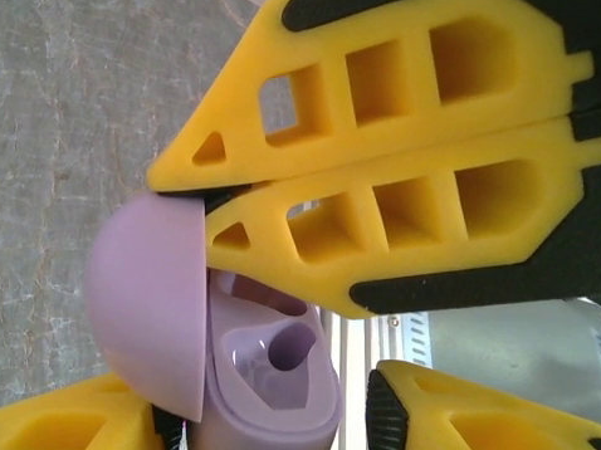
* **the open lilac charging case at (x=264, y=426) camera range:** 6.9 centimeters
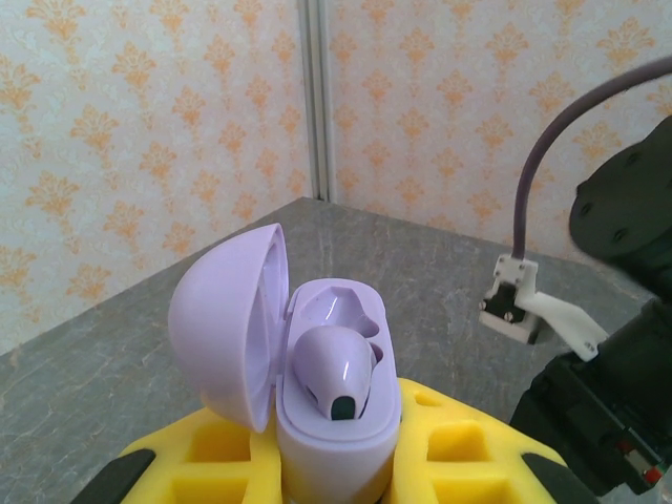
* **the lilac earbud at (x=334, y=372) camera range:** 6.1 centimeters
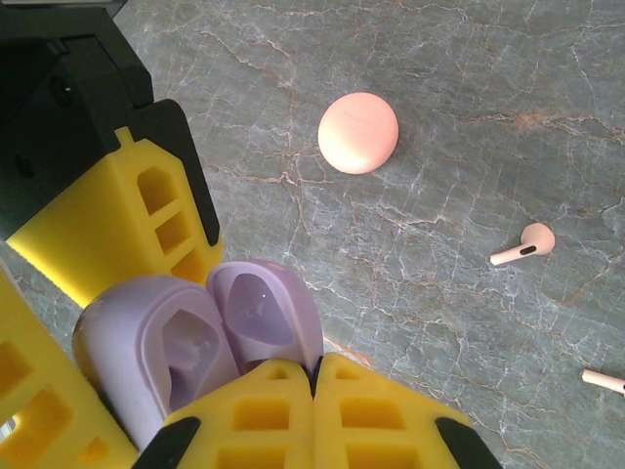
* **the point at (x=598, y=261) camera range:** 19.4 centimeters
